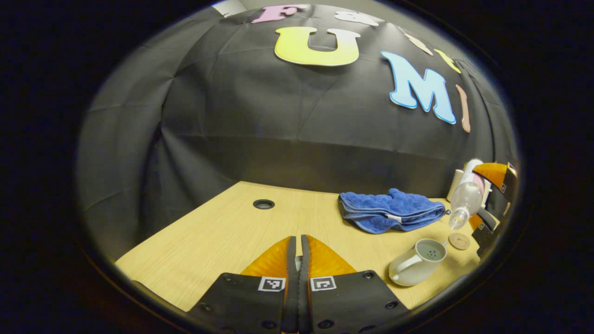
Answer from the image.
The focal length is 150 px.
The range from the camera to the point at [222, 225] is 0.257 metres.
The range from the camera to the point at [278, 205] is 0.390 metres.
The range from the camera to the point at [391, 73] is 0.361 metres.
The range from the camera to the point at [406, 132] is 0.402 metres.
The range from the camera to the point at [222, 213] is 0.302 metres.
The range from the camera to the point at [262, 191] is 0.471 metres.
